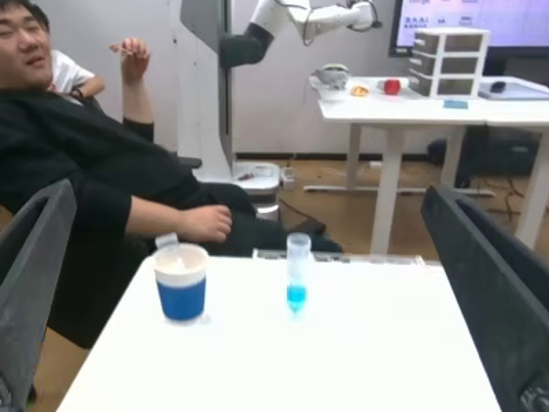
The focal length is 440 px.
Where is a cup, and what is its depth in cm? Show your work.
Position in the image: (180, 258)
Edge pixels: (181, 243), (181, 320)
Size in pixels = 320 - 243 = 77 px
Actual size ≈ 10.5 cm
Depth = focal length · actual size / size in pixels = 440 · 10.5 / 77 = 60.0 cm
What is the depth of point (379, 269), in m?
0.722
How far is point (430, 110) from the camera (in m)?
1.786
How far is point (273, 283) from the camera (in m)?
0.697
